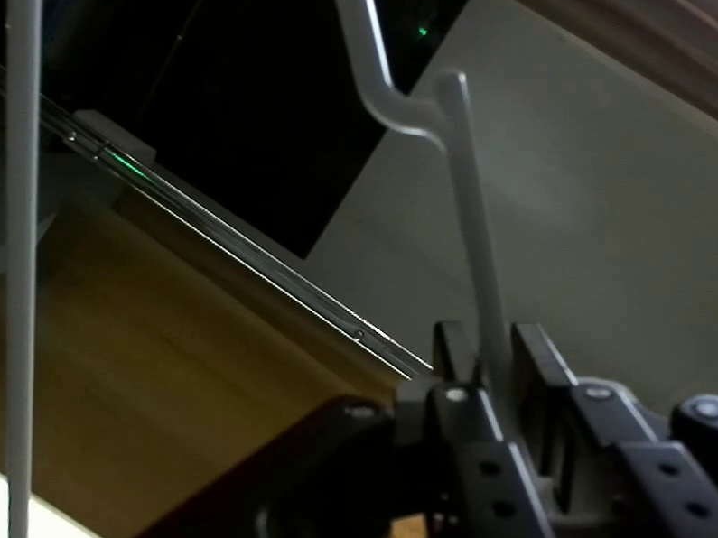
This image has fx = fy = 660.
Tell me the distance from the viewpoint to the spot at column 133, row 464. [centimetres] 132.0
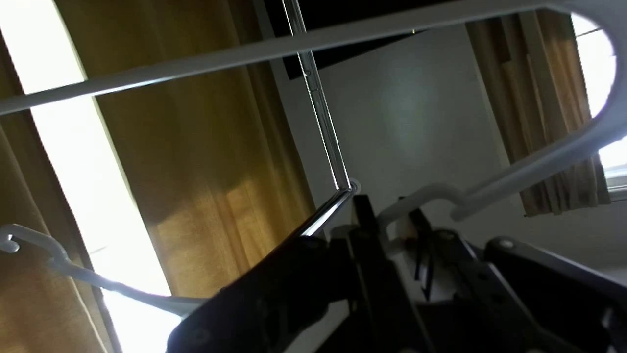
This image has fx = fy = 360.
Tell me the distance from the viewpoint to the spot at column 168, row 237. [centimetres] 121.8
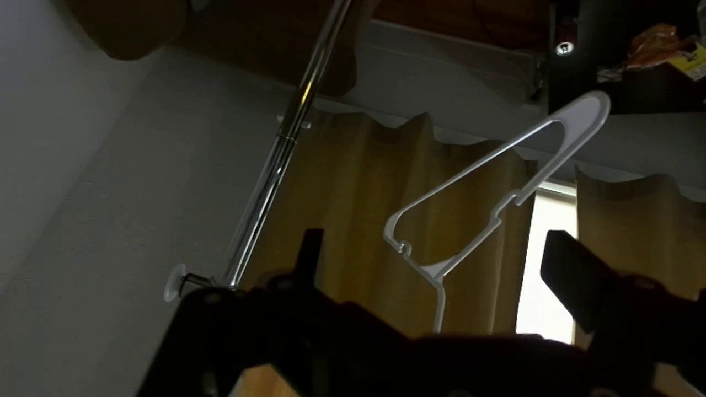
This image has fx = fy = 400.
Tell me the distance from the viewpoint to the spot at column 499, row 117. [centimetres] 181.2
